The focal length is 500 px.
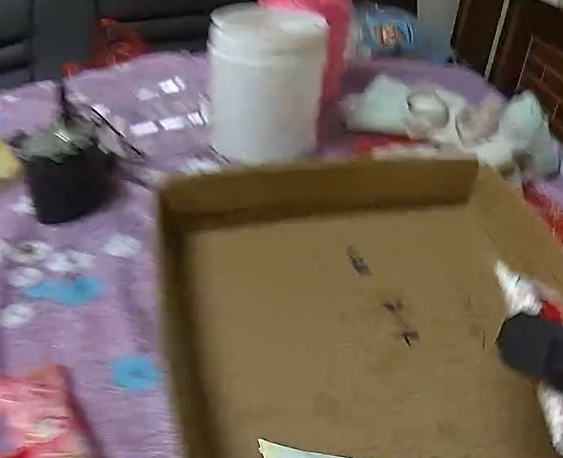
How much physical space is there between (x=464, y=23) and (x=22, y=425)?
5.294 ft

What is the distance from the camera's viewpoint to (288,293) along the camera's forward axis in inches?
10.29

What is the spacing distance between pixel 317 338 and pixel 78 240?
0.560 ft

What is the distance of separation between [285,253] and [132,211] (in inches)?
4.49

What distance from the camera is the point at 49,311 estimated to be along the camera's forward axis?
0.254 meters

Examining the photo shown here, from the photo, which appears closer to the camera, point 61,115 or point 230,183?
point 230,183

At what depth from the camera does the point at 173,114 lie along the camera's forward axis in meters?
0.442

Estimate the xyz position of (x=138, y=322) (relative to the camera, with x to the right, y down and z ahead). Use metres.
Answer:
(-0.074, 0.045, 0.247)

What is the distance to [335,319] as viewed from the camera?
0.247 metres

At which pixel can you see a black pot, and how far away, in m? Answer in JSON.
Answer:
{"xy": [66, 181], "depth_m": 0.308}

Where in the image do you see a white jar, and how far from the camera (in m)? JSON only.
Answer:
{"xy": [266, 83], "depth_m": 0.342}

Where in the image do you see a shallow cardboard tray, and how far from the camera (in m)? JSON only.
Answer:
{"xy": [352, 312], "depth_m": 0.251}

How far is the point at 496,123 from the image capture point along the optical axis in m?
0.373

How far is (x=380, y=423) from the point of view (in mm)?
201

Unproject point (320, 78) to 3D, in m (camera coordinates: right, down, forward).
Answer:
(0.026, -0.113, 0.364)

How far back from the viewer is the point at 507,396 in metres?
0.213

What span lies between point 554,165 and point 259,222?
0.852 feet

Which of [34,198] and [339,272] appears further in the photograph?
[34,198]

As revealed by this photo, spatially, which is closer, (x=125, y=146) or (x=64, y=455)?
(x=64, y=455)

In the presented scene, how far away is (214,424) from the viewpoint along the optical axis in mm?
202
